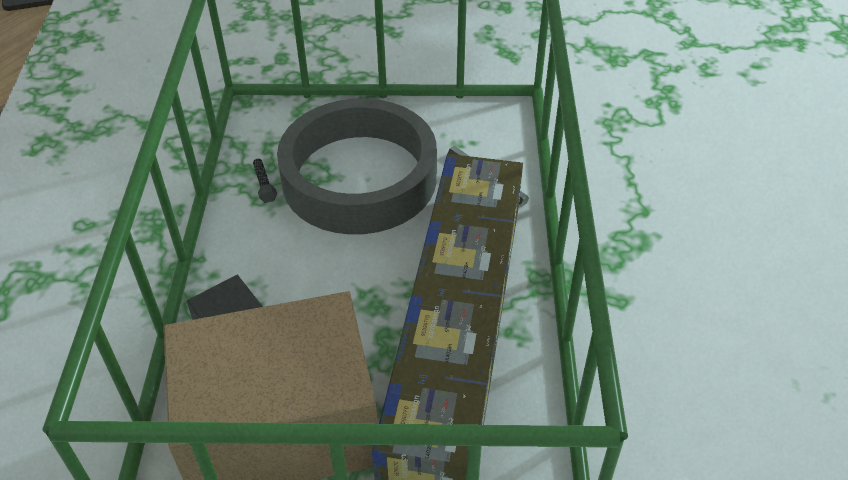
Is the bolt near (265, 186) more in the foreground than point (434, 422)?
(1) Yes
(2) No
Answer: 2
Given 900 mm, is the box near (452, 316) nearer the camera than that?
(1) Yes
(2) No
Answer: 1
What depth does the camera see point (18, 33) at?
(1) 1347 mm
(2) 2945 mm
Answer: 1
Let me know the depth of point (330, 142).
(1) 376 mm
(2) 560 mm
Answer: 2
